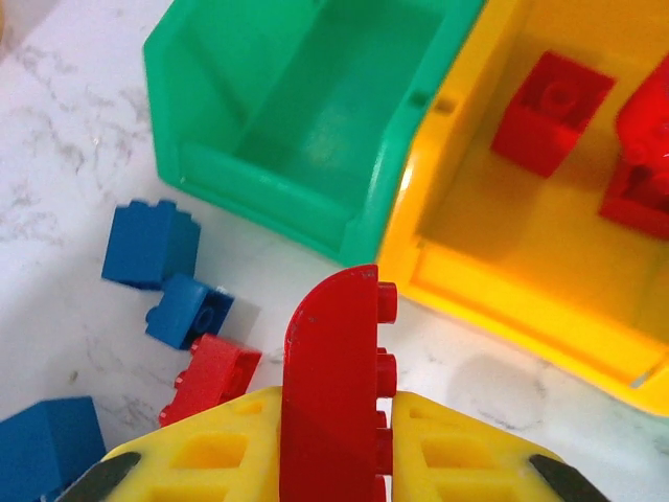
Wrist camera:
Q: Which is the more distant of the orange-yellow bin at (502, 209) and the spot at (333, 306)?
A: orange-yellow bin at (502, 209)
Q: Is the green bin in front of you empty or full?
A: Empty
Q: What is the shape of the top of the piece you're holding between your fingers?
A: Its top is rounded on one side, curving up to a point beside the straight studded edge.
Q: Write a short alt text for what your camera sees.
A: A yellow two-fingered gripper holds a toy brick above a marbled surface, with loose bricks and two plastic bins nearby.
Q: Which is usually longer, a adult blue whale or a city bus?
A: An adult blue whale is usually longer than a city bus.
